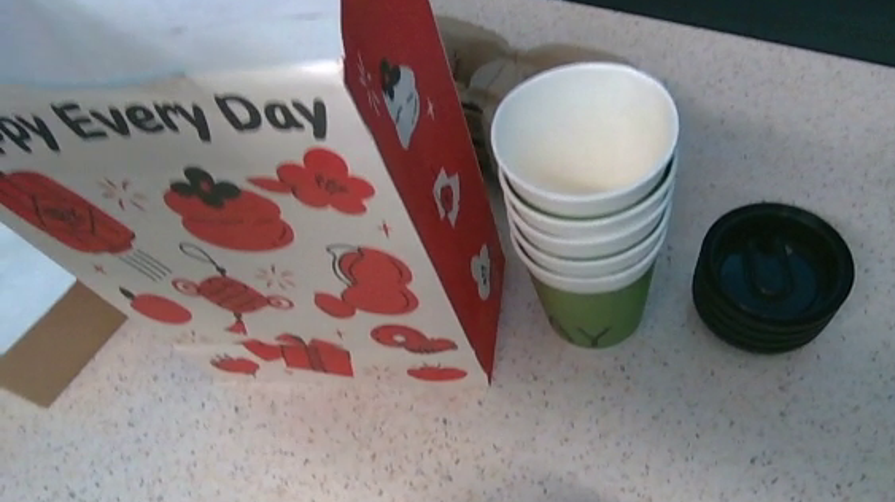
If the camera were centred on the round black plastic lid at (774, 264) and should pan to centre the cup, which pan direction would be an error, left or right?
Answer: right
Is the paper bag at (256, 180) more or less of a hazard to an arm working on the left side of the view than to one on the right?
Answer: more
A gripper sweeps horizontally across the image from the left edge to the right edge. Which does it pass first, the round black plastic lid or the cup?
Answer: the cup
